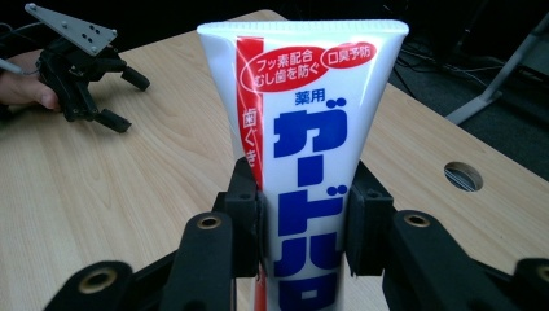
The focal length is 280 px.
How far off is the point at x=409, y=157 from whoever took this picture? Approximately 39.5 cm.
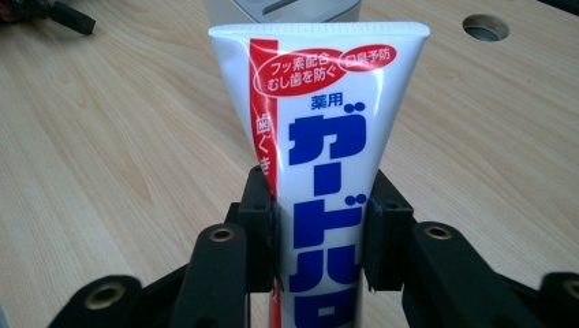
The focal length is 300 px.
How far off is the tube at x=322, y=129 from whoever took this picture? Approximately 7.4 cm.
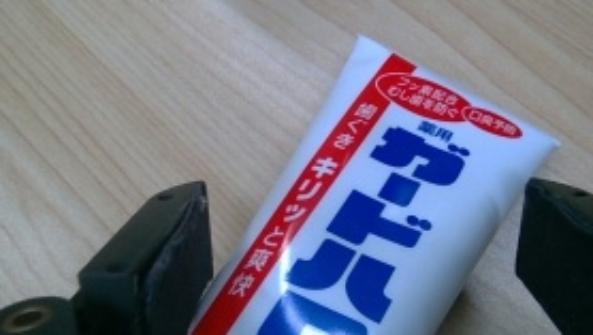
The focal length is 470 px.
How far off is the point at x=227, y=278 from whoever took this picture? Approximately 8.8 cm.
